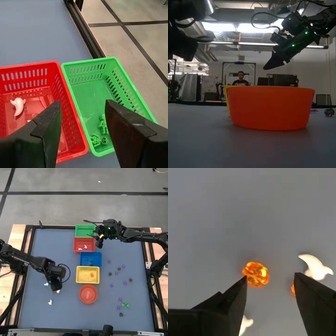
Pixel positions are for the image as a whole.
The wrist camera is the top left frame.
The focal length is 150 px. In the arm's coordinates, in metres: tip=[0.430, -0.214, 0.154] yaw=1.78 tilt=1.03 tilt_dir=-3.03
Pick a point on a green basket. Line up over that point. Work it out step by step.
Green basket: pixel (106, 88)
Where the gripper would land: (57, 157)
Offset right in the image ≈ 0.094 m
Offset up in the image ≈ 0.132 m
Image right, in the arm's axes = (cos(yaw), sin(yaw)) = (cos(1.78), sin(1.78)) = (-0.208, 0.978)
Image up, in the arm's axes = (-sin(yaw), cos(yaw)) = (-0.978, -0.208)
Move = offset right × image right + offset up × image up = 0.094 × (-0.208, 0.978) + 0.132 × (-0.978, -0.208) = (-0.149, 0.064) m
Target = tip + move = (0.430, -0.214) + (-0.149, 0.064) = (0.281, -0.150) m
Length of the move = √((-0.149)² + 0.064²) = 0.162 m
Lined up already (within 0.02 m)? 0.162 ≥ 0.02, so no
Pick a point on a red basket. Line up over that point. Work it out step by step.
Red basket: pixel (31, 107)
Where the gripper would land: (57, 157)
Offset right in the image ≈ -0.049 m
Offset up in the image ≈ 0.078 m
Image right, in the arm's axes = (cos(yaw), sin(yaw)) = (cos(1.78), sin(1.78)) = (-0.208, 0.978)
Image up, in the arm's axes = (-sin(yaw), cos(yaw)) = (-0.978, -0.208)
Move = offset right × image right + offset up × image up = -0.049 × (-0.208, 0.978) + 0.078 × (-0.978, -0.208) = (-0.066, -0.064) m
Target = tip + move = (0.430, -0.214) + (-0.066, -0.064) = (0.364, -0.278) m
Length of the move = √((-0.066)² + (-0.064)²) = 0.092 m
Lined up already (within 0.02 m)? 0.092 ≥ 0.02, so no
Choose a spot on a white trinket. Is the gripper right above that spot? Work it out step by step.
White trinket: pixel (16, 105)
Where the gripper would land: (57, 157)
Offset right in the image ≈ -0.072 m
Offset up in the image ≈ 0.074 m
Image right, in the arm's axes = (cos(yaw), sin(yaw)) = (cos(1.78), sin(1.78)) = (-0.208, 0.978)
Image up, in the arm's axes = (-sin(yaw), cos(yaw)) = (-0.978, -0.208)
Move = offset right × image right + offset up × image up = -0.072 × (-0.208, 0.978) + 0.074 × (-0.978, -0.208) = (-0.057, -0.086) m
Target = tip + move = (0.430, -0.214) + (-0.057, -0.086) = (0.373, -0.300) m
Length of the move = √((-0.057)² + (-0.086)²) = 0.103 m
Lined up (within 0.02 m)? 0.103 ≥ 0.02, so no
